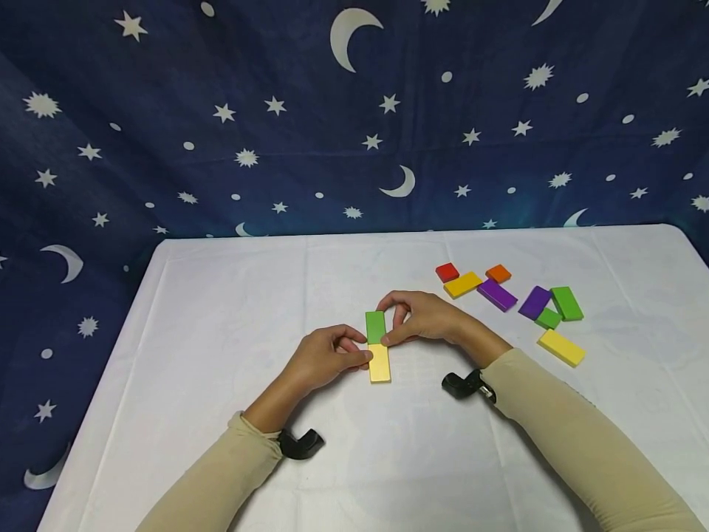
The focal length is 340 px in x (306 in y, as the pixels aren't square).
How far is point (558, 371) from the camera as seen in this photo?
1.639ft

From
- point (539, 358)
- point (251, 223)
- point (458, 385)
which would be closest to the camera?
point (458, 385)

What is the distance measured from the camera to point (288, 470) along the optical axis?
1.474 ft

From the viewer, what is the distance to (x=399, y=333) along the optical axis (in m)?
0.51

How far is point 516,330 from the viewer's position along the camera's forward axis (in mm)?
539

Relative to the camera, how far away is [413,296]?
527 millimetres

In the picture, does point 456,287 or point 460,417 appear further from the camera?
point 456,287

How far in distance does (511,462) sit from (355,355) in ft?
0.82

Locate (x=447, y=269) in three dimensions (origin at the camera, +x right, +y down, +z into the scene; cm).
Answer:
(16.4, 0.7, 60.4)

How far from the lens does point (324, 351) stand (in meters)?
0.47

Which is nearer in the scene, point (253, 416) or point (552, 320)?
point (253, 416)

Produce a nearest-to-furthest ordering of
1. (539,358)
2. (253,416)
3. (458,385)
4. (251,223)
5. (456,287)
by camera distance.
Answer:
(253,416), (458,385), (539,358), (456,287), (251,223)

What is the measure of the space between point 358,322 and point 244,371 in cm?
19.1

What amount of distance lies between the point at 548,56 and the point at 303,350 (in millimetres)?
518

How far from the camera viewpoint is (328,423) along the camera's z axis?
0.48m

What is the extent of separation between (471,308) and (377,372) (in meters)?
0.20

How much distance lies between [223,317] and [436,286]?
364mm

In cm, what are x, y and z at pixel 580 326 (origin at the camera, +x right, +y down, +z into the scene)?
(35.4, 10.5, 53.1)

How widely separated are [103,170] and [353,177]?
38.4cm

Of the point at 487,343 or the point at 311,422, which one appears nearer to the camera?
the point at 487,343

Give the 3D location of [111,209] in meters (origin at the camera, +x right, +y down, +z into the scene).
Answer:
(-0.413, -0.107, 0.599)

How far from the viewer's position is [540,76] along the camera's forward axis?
435 millimetres

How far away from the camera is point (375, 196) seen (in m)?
0.60
